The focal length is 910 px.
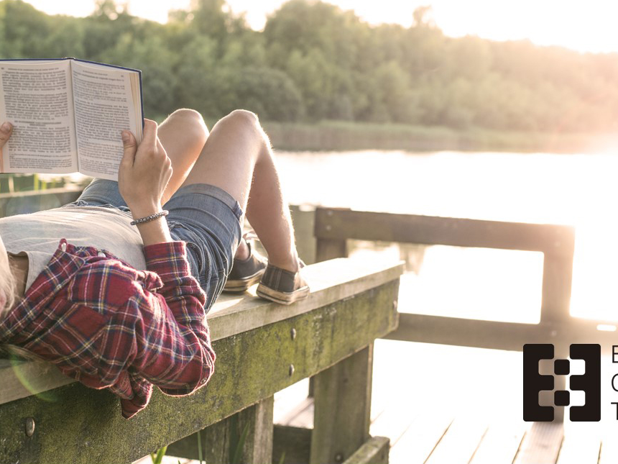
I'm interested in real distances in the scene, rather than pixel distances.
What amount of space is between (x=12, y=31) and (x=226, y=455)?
4140cm

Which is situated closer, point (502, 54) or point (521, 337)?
point (521, 337)

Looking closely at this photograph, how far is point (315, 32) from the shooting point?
146 feet

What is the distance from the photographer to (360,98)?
1518 inches

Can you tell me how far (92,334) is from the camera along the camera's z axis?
1.43 m

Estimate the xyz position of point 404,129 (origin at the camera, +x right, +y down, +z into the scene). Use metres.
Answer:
(3.42, -3.67, 32.69)

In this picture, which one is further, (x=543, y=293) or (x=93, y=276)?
(x=543, y=293)

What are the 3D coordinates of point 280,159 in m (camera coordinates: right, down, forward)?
(-0.67, -1.70, 21.35)

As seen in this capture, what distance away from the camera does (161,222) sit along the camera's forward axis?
1.69 metres

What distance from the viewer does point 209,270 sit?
195cm

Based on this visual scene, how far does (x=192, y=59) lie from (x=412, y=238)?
36.3 m

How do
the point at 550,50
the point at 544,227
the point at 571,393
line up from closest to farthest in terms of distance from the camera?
the point at 544,227 < the point at 571,393 < the point at 550,50

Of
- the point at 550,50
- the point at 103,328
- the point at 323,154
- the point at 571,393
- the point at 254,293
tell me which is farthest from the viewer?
the point at 550,50

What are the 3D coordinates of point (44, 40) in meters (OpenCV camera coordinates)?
(-11.11, -8.03, 37.82)

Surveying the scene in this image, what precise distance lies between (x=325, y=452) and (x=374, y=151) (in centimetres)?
2854

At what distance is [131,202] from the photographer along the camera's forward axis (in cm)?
166

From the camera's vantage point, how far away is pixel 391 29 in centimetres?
4243

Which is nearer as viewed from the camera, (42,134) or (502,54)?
(42,134)

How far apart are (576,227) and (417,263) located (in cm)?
759

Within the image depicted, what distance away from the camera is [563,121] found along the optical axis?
32496 millimetres

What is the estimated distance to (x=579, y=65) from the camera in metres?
32.7

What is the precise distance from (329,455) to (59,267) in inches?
64.8

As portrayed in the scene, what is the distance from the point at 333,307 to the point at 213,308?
0.62 meters
